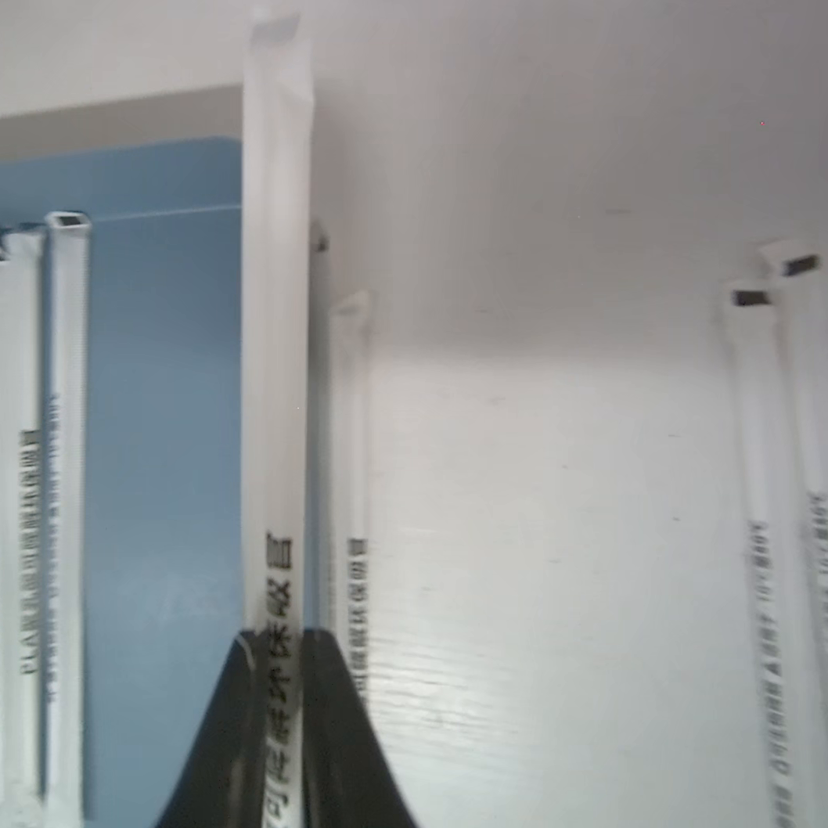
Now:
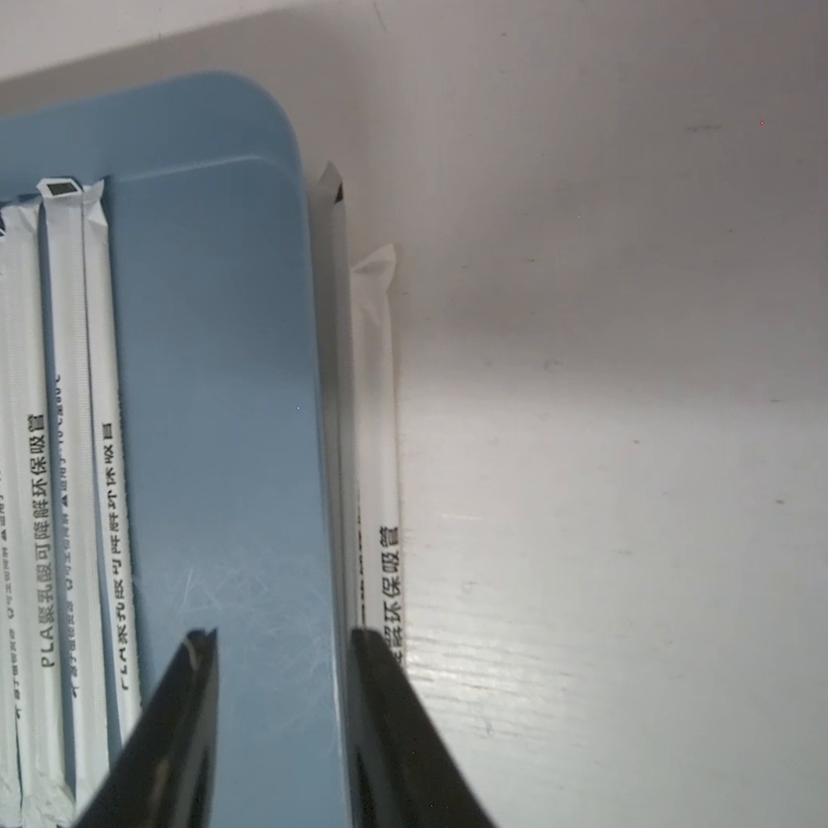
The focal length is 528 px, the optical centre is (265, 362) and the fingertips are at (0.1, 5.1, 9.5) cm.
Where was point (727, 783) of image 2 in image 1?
[633, 759]
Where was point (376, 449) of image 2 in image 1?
[348, 469]
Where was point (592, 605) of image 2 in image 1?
[528, 607]
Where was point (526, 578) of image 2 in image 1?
[474, 584]
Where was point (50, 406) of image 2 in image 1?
[44, 422]
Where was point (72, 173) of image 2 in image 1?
[80, 208]
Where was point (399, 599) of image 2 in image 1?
[364, 604]
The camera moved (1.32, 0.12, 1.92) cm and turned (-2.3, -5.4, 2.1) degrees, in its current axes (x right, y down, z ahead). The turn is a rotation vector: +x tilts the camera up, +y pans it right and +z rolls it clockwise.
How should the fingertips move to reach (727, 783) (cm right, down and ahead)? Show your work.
Same point in image 1: (633, 759)
Lens distortion: small
Without the rotation = (633, 759) rotated by (2.3, 5.4, -2.1) degrees = (715, 740)
Disparity in y = 740 − 783 = -43 px
Pixels from centre = 740 − 362 = 378 px
Depth = (focal length × move down − pixels from centre × move ahead) ÷ disparity = (528 × 0.12 − 378 × 1.92) ÷ (-43) = (63.36 − 725.76) ÷ (-43) = -662.4 ÷ (-43) = 15.4 cm
Right of the camera ≈ 13.5 cm
Down from the camera ≈ 11.5 cm
Offset = (right, down, depth) − fingertips = (13.5, 11.5, 15.4) − (0.1, 5.1, 9.5) = (13.4, 6.4, 5.9) cm
Would the fingertips close on that exact spot? no
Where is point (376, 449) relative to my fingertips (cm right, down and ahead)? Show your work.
Same point in image 1: (348, 469)
Lens distortion: small
Without the rotation = (348, 469) rotated by (2.3, 5.4, -2.1) degrees = (403, 445)
Disparity in x = 403 − 376 = 27 px
Pixels from centre = 403 − 265 = 138 px
Depth = (focal length × move right − pixels from centre × move ahead) ÷ disparity = (528 × 1.32 − 138 × 1.92) ÷ 27 = (696.96 − 264.96) ÷ 27 = 432 ÷ 27 = 16.0 cm
Right of the camera = (x − centre x) × depth ÷ focal length = (376 − 265) × 16.0 ÷ 528 = 3.4 cm
Down from the camera = (y − centre y) × depth ÷ focal length = (449 − 362) × 16.0 ÷ 528 = 2.6 cm
Offset = (right, down, depth) − fingertips = (3.4, 2.6, 16.0) − (0.1, 5.1, 9.5) = (3.3, -2.5, 6.5) cm
Would the fingertips close on that exact spot? no
